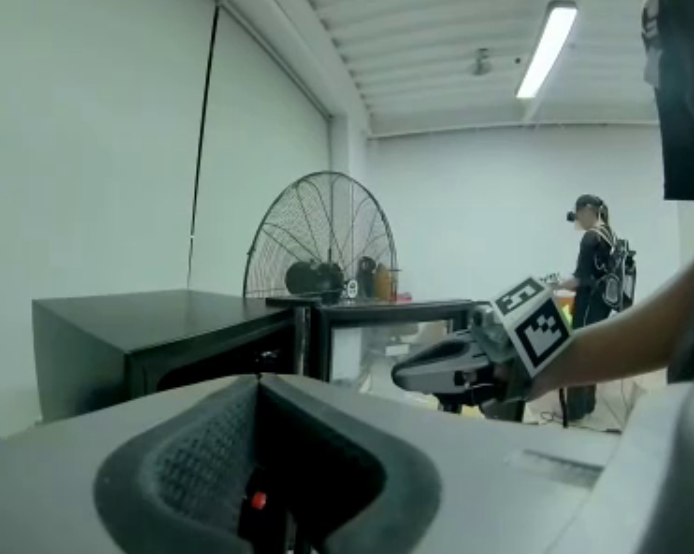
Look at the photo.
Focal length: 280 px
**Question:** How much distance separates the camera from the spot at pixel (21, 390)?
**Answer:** 44 cm.

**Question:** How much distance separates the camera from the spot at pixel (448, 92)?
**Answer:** 278 cm.

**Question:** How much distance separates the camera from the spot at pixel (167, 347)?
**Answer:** 24 cm.

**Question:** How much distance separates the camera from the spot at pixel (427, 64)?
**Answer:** 227 cm.

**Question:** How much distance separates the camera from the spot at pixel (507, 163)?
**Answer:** 332 cm.

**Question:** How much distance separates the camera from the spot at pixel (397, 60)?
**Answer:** 221 cm.

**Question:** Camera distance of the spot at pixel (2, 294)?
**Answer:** About 38 cm.

